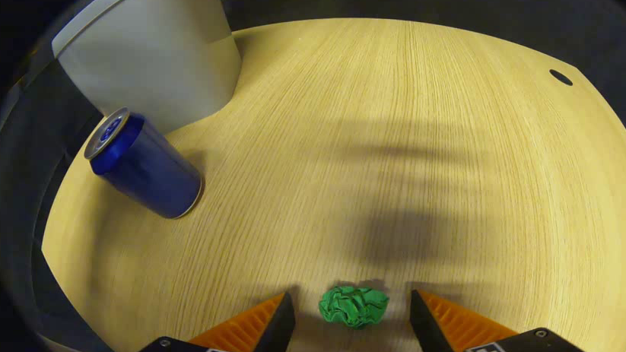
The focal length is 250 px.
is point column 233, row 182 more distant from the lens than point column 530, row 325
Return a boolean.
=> true
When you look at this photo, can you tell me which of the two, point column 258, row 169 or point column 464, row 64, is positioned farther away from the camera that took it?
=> point column 464, row 64
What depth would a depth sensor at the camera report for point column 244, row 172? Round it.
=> 7 inches
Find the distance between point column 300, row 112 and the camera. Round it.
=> 8 inches
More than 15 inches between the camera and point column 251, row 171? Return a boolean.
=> false
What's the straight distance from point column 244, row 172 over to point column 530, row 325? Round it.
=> 9 inches
